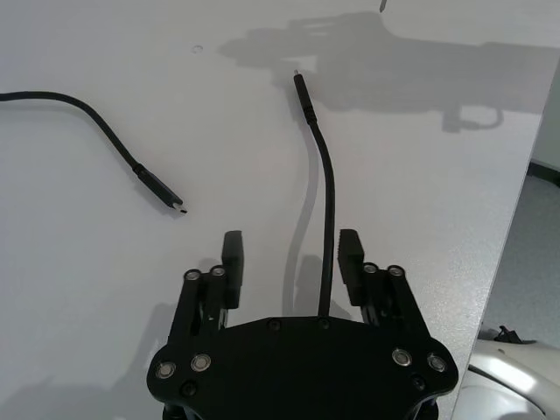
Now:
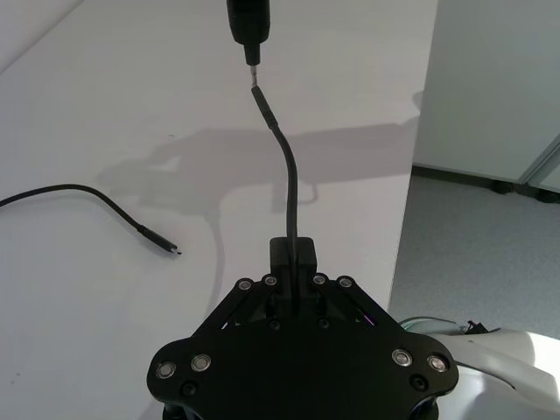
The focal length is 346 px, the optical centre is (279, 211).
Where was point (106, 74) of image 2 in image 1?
out of view
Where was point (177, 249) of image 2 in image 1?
[181, 206]
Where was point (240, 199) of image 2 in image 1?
[278, 150]
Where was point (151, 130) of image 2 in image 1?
[176, 40]
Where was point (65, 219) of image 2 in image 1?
[43, 139]
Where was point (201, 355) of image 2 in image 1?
on the gripper
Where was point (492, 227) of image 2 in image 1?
[544, 227]
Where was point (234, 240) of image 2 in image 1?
[261, 205]
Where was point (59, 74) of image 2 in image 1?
out of view
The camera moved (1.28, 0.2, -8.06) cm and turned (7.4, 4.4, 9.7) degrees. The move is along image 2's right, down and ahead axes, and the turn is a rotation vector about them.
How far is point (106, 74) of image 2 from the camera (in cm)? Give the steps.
Match in image 1: out of view, so can't triangulate
Depth by eye ≈ 41.1 cm
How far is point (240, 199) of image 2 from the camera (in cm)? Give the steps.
Match in image 1: (278, 150)
Lens distortion: small
Without the rotation = (278, 150) rotated by (-7.4, -4.4, -9.7) degrees = (245, 198)
Disparity in x = 245 - 240 = 5 px, too small to triangulate
Depth by eye ≈ 30.3 cm
